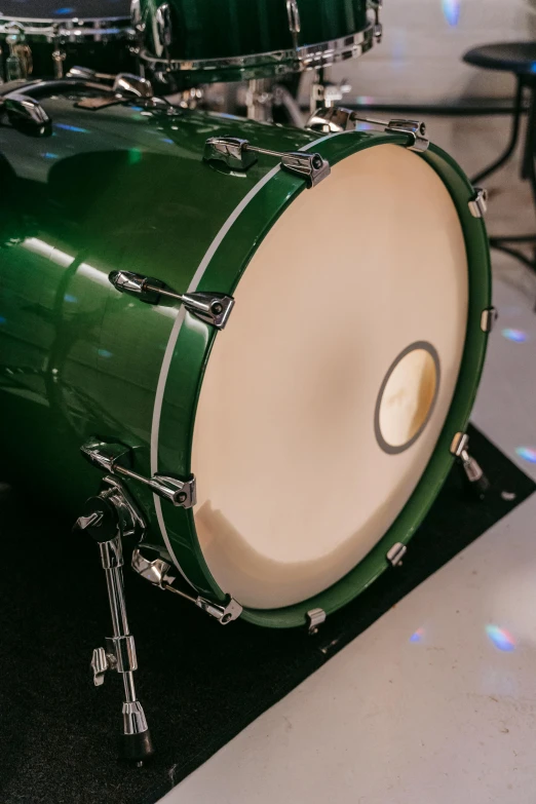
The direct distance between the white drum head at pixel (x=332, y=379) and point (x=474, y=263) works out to 28cm.
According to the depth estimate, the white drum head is 139cm from the camera.
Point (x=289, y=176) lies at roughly 123cm from the camera.
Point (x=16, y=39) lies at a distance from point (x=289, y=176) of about 53cm.
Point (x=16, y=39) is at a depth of 158cm.
